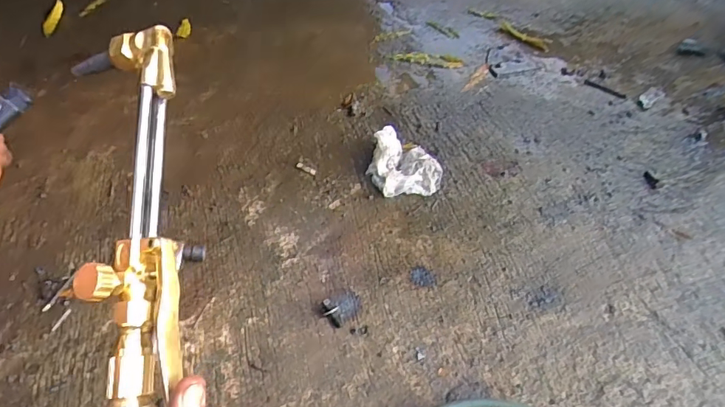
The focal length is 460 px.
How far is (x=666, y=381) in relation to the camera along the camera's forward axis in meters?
0.581

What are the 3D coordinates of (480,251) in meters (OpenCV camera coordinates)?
(0.186, 0.076, 0.725)

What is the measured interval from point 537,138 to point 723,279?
0.373 metres

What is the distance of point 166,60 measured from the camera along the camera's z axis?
0.325 m

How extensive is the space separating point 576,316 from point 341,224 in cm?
38.2

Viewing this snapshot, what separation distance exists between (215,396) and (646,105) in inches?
36.69

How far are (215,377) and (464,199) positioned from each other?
1.581ft

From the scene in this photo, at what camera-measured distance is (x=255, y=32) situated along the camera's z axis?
4.009 ft

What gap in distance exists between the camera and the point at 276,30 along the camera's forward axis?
48.38 inches

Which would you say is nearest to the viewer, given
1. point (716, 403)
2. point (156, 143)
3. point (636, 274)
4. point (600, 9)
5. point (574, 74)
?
point (156, 143)

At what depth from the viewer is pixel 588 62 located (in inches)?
41.12

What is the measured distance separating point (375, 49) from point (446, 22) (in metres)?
0.211

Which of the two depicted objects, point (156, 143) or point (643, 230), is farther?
point (643, 230)

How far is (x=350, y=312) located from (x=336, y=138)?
37.9 centimetres

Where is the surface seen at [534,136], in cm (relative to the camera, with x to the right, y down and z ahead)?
(33.6, -13.0, 89.4)

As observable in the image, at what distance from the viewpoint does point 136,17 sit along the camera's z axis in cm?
125.5

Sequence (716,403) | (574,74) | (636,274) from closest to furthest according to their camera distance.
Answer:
(716,403)
(636,274)
(574,74)

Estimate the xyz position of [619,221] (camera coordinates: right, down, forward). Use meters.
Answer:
(0.417, 0.029, 0.747)

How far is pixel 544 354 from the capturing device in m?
0.617

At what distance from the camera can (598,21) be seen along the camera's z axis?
3.772 feet

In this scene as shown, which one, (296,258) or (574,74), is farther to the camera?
(574,74)

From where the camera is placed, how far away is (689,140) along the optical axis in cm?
83.5

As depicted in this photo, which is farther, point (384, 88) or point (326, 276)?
point (384, 88)
